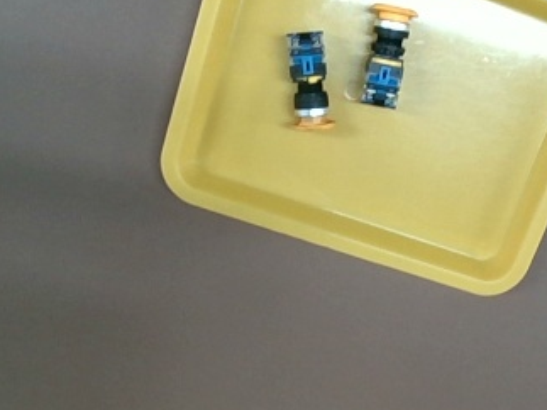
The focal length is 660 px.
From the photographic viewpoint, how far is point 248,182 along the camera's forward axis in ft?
1.935

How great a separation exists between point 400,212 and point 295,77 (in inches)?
6.10

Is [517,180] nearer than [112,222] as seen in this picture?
Yes

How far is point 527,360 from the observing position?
601mm

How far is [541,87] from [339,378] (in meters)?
0.326

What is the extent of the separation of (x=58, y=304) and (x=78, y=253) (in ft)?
0.181

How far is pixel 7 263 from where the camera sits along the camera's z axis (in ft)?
2.064

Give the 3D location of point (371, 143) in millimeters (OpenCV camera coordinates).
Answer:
(87, -54, 570)

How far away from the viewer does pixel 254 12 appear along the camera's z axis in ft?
1.817

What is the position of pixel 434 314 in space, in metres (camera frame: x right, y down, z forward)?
(0.151, 0.102, 0.600)

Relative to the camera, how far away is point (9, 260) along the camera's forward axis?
2.060ft

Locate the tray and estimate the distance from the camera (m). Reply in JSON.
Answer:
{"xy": [451, 192], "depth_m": 0.574}

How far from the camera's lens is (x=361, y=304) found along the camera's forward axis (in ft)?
1.982

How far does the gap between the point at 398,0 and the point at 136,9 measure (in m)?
0.217

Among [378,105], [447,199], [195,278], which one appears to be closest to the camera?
[378,105]

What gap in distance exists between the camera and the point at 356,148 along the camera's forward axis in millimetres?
573

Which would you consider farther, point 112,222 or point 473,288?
point 112,222

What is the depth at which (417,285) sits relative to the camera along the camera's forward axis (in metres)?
0.595
